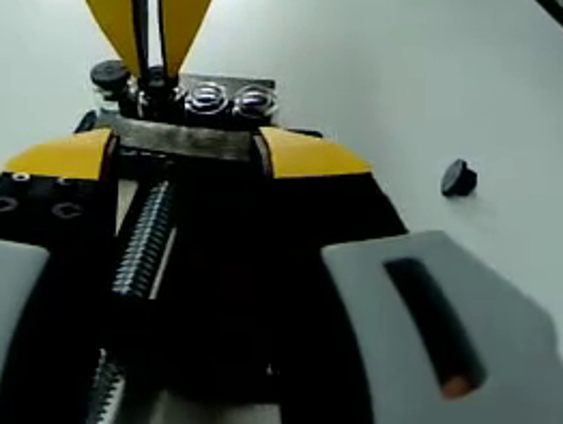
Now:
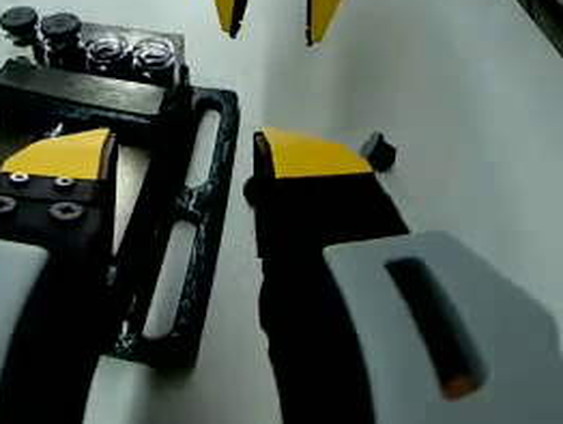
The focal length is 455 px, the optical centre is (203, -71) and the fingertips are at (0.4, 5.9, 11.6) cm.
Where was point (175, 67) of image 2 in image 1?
[274, 114]
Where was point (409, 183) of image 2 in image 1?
[491, 206]
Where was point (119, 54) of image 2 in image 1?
[219, 105]
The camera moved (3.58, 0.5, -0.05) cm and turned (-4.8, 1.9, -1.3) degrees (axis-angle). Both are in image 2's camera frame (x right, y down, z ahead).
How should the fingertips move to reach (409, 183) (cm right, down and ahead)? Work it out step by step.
Same point in image 1: (491, 206)
Lens distortion: too large to triangulate
Estimated depth ≈ 17.5 cm
Right of the camera ≈ 9.8 cm
Down from the camera ≈ 12.0 cm
From the fingertips = (right, down, depth) - fingertips = (9.8, 12.0, 17.5) - (0.4, 5.9, 11.6) = (9.4, 6.1, 5.9) cm
Would the fingertips close on that exact spot? no
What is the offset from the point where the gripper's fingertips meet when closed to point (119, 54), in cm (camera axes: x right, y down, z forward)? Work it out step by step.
Same point in image 1: (219, 105)
Lens distortion: small
With the camera's turn undone = (219, 105) rotated by (4.8, -1.9, 1.3) degrees = (200, 63)
Shift in x = 200 - 119 = 81 px
Pixels from centre = 200 - 203 = -3 px
Depth = (focal length * move right - pixels from centre * move ahead) / shift = (455 * 3.58 - (-3) * (-0.05)) / 81 = (1628.9 - 0.15) / 81 = 1628.75 / 81 = 20.1 cm
Right of the camera ≈ -3.9 cm
Down from the camera ≈ 5.8 cm
From the fingertips = (right, down, depth) - fingertips = (-3.9, 5.8, 20.1) - (0.4, 5.9, 11.6) = (-4.3, -0.1, 8.5) cm
Would the fingertips close on that exact spot? no
